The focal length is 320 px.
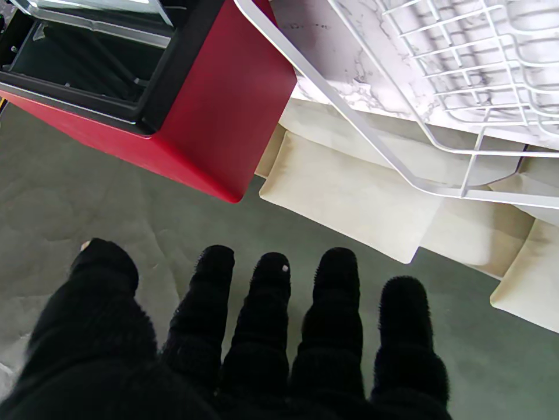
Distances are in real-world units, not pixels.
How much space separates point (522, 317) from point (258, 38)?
1.694 ft

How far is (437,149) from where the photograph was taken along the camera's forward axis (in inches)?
21.99

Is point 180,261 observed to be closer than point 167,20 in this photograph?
No

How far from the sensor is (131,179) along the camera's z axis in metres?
0.722

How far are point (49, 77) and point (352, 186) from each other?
0.499 meters

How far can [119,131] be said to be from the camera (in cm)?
25.9

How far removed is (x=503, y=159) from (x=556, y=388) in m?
0.333

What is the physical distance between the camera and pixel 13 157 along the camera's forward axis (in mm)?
781

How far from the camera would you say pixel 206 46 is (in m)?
0.253

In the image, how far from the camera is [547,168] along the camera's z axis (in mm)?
521

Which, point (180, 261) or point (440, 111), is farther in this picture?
point (180, 261)

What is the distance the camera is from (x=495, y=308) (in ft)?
1.687

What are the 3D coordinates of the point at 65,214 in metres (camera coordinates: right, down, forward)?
(-0.525, 0.012, 0.725)

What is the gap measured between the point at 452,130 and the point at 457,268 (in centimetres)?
21.5

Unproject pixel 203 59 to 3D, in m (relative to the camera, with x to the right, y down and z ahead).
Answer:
(-0.062, -0.120, 0.255)

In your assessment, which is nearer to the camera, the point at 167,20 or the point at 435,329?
the point at 167,20

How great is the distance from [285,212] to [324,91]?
393 millimetres

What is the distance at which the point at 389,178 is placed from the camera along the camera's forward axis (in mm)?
594

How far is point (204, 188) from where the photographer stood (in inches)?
14.32

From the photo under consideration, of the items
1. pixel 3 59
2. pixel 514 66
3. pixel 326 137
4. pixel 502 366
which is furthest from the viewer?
pixel 326 137

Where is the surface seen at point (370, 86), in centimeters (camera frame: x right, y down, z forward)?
(10.7, -14.8, 40.6)

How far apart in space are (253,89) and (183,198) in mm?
423

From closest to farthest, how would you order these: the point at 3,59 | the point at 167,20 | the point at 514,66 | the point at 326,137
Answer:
the point at 167,20 < the point at 514,66 < the point at 3,59 < the point at 326,137
